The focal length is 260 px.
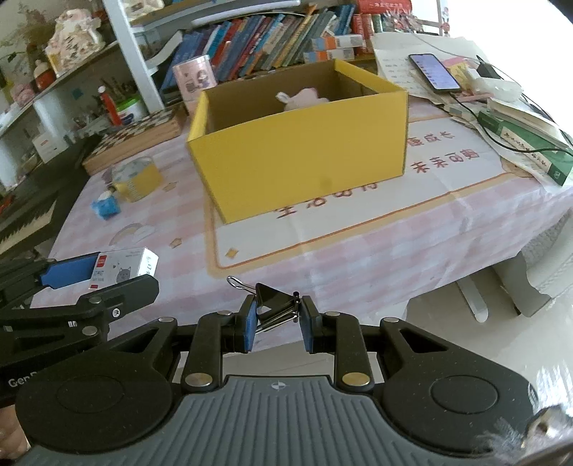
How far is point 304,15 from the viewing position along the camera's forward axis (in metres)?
0.577

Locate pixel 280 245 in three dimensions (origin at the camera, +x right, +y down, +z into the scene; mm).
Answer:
(5, 8, 285)

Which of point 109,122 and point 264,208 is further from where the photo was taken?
point 109,122

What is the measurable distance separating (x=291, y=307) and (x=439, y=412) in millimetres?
94

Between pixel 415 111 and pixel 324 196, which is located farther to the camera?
pixel 415 111

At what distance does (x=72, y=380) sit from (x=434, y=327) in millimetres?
1082

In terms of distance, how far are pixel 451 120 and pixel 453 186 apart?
0.729 feet

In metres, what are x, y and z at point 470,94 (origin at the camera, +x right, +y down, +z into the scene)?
(0.430, -0.318, 0.413)

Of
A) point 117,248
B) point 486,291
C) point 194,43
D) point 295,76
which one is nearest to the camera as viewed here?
point 117,248

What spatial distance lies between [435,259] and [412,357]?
0.291 metres

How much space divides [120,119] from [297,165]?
0.673 metres

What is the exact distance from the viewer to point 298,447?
3.7 cm

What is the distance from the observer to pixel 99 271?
15.9 cm

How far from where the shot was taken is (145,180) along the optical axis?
0.410 m

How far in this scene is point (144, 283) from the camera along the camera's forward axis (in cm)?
14.0

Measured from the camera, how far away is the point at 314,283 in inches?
10.84

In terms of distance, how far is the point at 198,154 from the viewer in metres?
0.250

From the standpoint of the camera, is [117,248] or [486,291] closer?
[117,248]

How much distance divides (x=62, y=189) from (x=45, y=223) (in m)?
0.105

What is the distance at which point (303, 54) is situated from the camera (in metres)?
0.671

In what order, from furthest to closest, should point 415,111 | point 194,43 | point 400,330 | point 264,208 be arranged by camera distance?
point 194,43, point 415,111, point 264,208, point 400,330

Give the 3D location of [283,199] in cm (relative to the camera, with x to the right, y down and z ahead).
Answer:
(0.9, -4.5, 31.3)

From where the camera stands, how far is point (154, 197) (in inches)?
16.20
